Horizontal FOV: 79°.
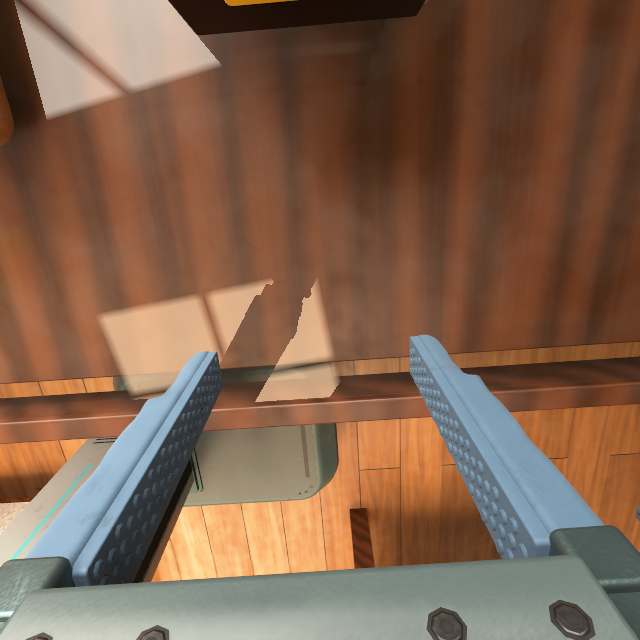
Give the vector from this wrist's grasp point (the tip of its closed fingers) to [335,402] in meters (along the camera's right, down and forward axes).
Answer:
(0.015, 0.047, 0.140)

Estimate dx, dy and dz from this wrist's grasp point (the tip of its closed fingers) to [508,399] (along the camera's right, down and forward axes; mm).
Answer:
(150, 45, 138)

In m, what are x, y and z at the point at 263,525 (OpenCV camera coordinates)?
(-0.203, 0.740, 1.402)

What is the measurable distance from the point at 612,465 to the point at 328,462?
1010 mm

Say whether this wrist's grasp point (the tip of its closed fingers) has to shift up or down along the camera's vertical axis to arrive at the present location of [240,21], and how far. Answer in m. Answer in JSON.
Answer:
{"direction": "up", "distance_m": 0.181}

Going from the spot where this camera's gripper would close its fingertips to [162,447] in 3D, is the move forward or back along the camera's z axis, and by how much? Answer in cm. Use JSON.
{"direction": "back", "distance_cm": 6.1}

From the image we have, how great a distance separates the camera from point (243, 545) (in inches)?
56.43

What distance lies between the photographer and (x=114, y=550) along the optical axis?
79 millimetres

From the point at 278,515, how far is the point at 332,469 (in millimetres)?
472

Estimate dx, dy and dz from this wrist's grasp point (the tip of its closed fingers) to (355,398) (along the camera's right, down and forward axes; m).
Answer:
(0.031, 0.045, 0.143)

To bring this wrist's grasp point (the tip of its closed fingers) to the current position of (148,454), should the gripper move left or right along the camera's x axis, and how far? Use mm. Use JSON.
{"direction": "left", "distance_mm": 43}

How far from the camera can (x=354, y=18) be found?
221mm

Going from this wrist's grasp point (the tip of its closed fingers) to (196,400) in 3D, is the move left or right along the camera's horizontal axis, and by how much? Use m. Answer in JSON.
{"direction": "left", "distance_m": 0.040}

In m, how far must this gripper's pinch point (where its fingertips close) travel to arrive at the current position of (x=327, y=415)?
0.155

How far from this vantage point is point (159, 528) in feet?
2.572

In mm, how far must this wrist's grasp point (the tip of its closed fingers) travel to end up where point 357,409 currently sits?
155

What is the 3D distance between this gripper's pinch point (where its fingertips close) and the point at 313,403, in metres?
0.149

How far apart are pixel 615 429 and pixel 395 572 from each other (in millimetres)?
1572

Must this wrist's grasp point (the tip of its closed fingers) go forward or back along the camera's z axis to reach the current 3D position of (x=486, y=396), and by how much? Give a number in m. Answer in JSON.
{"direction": "back", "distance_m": 0.053}

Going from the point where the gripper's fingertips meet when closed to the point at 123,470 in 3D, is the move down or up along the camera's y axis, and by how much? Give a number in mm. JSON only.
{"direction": "down", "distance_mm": 19}
